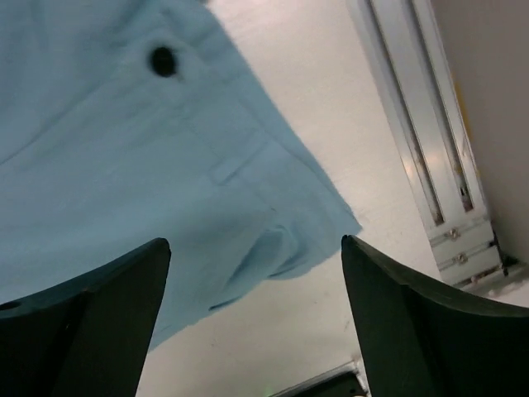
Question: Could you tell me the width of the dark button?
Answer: 0.017 m.

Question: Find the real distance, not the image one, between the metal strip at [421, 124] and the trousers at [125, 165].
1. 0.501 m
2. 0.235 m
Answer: 2

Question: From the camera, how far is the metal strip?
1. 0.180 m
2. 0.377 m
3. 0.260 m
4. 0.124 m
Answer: 3

